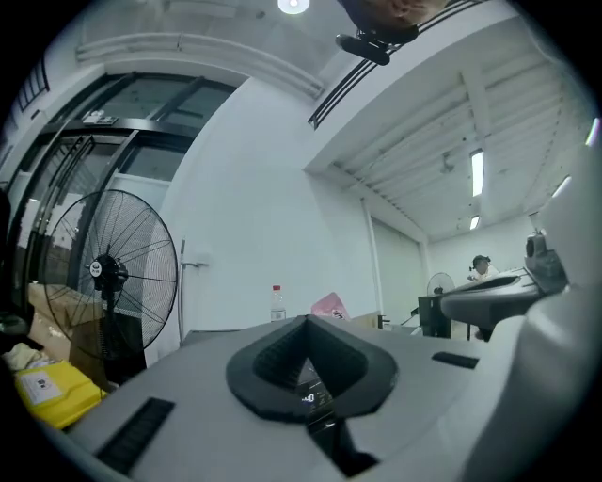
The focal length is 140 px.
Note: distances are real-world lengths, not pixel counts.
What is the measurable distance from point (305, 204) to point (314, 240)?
15.13 inches

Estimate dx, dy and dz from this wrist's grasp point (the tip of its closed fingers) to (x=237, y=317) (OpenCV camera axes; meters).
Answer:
(-0.449, 0.445, 0.729)

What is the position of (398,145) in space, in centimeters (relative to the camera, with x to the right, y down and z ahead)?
(116.8, -120.9, 134.6)

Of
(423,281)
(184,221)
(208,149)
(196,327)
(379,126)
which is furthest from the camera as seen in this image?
(423,281)

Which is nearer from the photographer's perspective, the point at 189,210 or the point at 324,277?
the point at 189,210

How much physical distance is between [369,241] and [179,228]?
213.4cm

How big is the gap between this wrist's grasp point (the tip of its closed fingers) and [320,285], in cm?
121.9

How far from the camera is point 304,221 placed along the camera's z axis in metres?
1.358

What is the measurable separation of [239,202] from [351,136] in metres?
1.189

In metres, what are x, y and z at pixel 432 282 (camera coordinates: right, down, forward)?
(2.990, 0.915, 2.563)

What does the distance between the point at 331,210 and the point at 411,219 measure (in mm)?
2993

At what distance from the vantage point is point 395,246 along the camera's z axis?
287.7cm

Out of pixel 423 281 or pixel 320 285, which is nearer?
pixel 320 285

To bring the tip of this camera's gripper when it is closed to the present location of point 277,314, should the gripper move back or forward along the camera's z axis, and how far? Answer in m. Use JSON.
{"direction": "forward", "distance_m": 0.407}

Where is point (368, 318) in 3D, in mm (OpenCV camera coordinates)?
(777, 902, 1501)

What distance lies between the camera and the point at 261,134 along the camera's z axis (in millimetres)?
1353

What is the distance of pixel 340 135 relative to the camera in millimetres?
1116

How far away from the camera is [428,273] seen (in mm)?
3600

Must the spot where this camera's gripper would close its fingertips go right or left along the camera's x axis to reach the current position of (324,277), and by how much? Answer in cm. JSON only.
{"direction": "right", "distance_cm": 19.8}

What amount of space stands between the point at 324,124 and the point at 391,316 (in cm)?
310.0

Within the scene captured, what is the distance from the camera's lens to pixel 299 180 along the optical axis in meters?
1.473

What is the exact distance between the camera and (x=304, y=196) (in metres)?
1.446

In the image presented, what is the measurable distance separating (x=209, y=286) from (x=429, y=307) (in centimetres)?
291.6

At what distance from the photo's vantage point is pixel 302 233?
4.293 feet

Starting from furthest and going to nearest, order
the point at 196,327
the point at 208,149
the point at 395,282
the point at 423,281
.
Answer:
the point at 423,281
the point at 395,282
the point at 208,149
the point at 196,327

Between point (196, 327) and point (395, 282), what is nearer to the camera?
point (196, 327)

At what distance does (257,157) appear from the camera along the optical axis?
4.073ft
